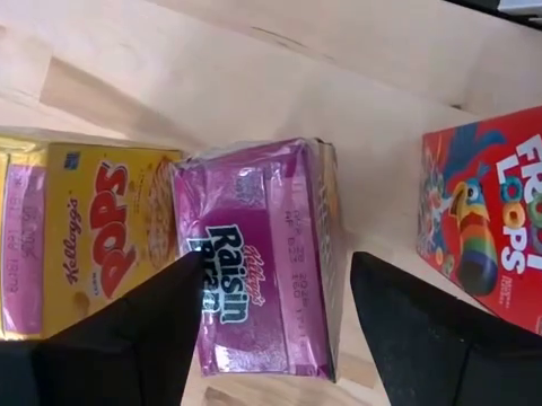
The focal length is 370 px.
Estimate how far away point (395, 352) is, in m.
0.081
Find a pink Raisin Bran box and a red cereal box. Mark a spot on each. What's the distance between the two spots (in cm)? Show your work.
Pink Raisin Bran box: at (255, 192), depth ≈ 10.6 cm
Red cereal box: at (514, 213), depth ≈ 12.2 cm
Offset in the image plane ≈ 8.7 cm
Depth offset = 12.2 − 10.6 = 1.6 cm
Distance = √(offset in the image plane² + depth offset²) = √(8.7² + 1.6²) = 8.8 cm
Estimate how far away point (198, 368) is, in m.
0.247
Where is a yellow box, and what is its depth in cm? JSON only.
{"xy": [58, 218], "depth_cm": 12.5}
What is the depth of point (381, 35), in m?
0.212
